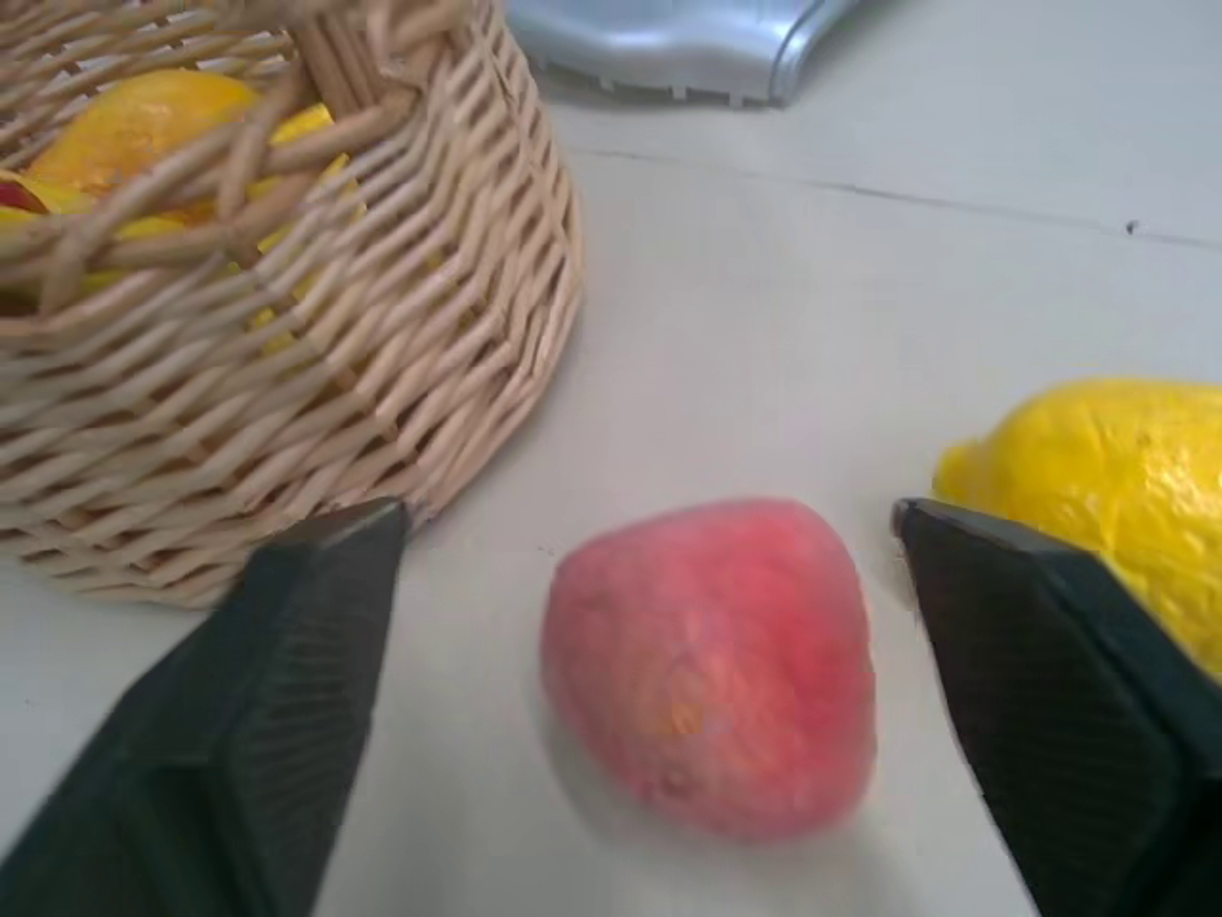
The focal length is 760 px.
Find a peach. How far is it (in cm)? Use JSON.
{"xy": [713, 661], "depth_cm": 11.0}
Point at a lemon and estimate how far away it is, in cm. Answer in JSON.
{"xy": [1096, 501], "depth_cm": 12.3}
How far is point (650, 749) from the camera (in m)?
0.11
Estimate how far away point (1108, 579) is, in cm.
6.9
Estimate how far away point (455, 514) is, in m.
0.20
